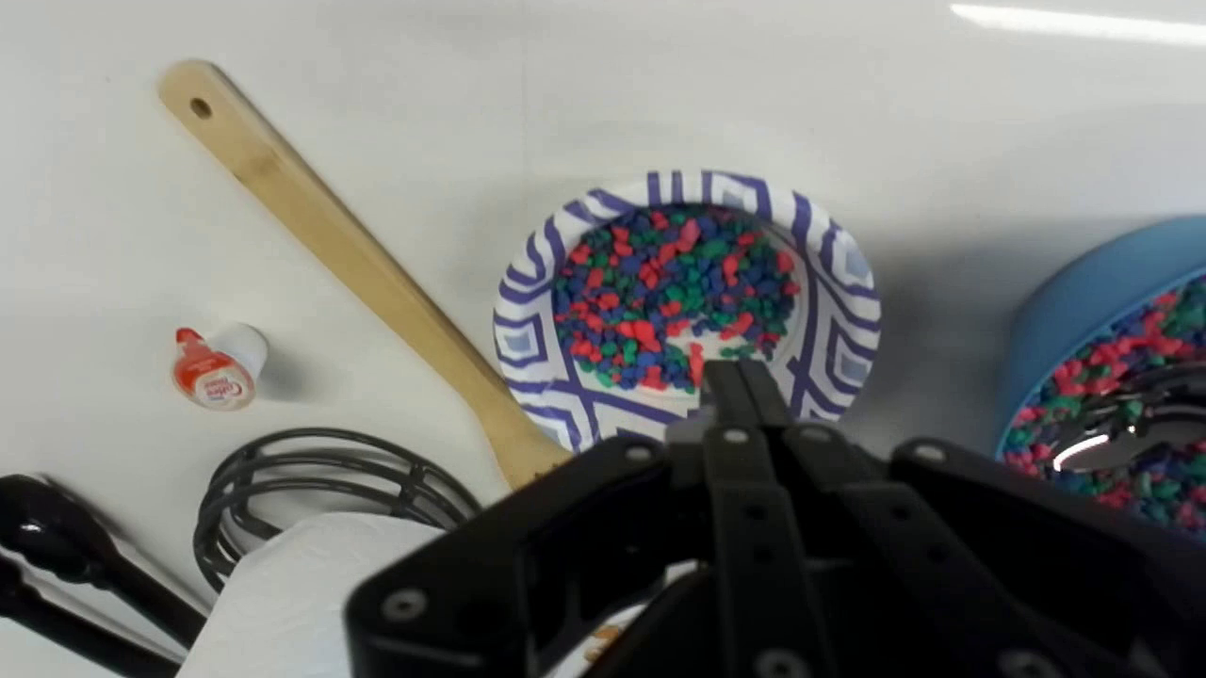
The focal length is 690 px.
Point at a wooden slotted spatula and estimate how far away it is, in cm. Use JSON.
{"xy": [215, 111], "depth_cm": 25.3}
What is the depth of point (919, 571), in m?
0.086
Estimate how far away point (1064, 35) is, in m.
0.230
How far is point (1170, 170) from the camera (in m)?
0.254
